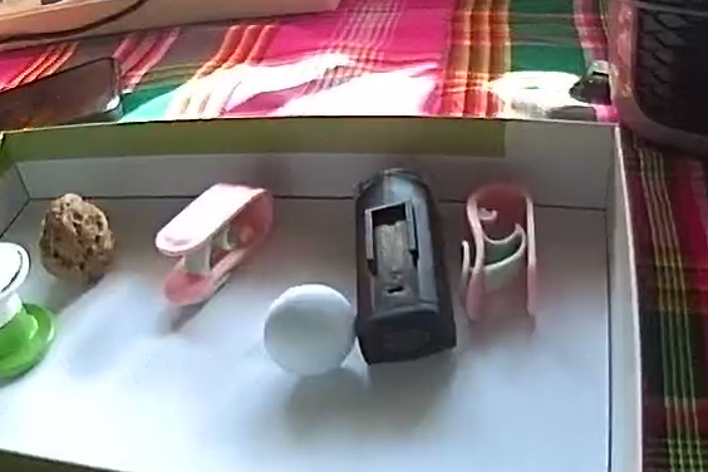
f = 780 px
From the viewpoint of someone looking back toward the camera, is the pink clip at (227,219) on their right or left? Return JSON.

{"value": "right"}

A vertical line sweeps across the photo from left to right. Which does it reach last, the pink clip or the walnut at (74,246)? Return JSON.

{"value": "the pink clip"}

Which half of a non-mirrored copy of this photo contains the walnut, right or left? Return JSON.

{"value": "left"}

